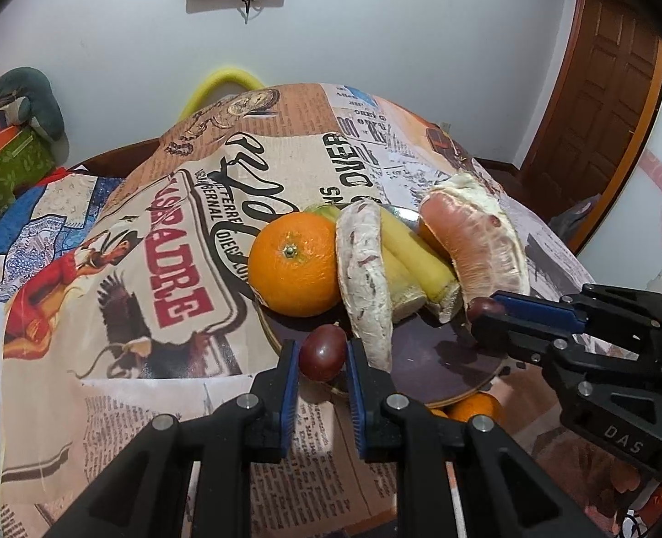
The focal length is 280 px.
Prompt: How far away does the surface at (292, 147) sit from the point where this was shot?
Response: Approximately 358 millimeters.

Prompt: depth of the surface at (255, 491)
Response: Depth: 102 millimeters.

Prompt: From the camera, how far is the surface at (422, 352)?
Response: Looks like 171 millimeters.

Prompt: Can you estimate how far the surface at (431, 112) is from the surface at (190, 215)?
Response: 1656 millimeters

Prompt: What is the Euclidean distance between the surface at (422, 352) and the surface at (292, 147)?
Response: About 311 millimeters.

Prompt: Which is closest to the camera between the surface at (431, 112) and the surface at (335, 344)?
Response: Closer: the surface at (335, 344)

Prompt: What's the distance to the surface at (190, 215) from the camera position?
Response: I'd say 223 millimeters.

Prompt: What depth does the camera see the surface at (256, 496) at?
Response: I'd say 100 millimeters.

